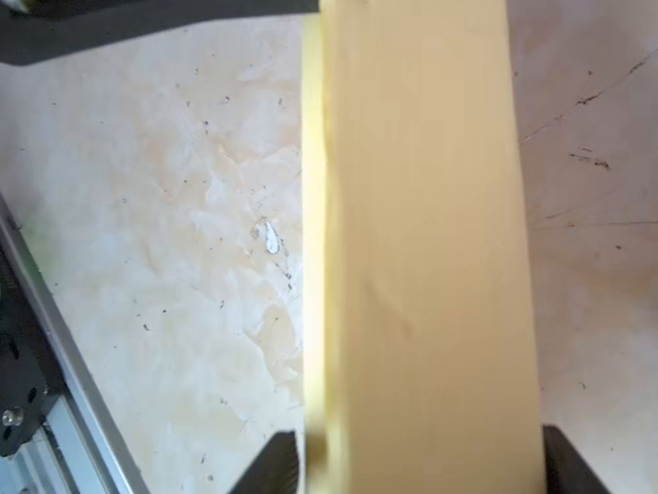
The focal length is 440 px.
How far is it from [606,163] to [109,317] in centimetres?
30.1

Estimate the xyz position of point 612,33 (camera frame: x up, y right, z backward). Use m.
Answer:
(0.080, 0.113, -0.151)

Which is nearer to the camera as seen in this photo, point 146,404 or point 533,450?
point 533,450

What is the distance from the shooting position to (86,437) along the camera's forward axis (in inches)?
12.65

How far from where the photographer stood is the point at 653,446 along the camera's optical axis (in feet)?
0.478

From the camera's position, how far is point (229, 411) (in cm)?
25.7

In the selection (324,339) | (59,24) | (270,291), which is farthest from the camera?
(270,291)

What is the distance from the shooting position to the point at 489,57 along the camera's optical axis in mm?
80

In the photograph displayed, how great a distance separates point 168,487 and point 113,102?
0.750ft

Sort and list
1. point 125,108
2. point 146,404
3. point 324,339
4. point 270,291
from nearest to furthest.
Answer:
point 324,339
point 270,291
point 146,404
point 125,108

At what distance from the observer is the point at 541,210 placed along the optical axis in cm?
16.7

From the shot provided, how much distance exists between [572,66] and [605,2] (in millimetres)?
27

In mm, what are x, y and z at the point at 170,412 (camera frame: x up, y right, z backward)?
(-88, -87, -281)

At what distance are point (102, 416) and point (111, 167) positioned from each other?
14.9cm

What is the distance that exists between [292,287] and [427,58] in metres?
0.170

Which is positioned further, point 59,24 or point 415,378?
point 59,24

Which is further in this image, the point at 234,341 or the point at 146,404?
the point at 146,404

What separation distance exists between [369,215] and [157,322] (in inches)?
9.67

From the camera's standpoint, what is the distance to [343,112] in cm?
7.3

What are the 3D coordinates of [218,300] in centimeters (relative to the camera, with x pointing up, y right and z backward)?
(-2.7, -5.8, -26.3)

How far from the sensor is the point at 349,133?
0.239ft

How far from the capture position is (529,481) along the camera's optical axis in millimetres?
74

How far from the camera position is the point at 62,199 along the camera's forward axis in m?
0.346
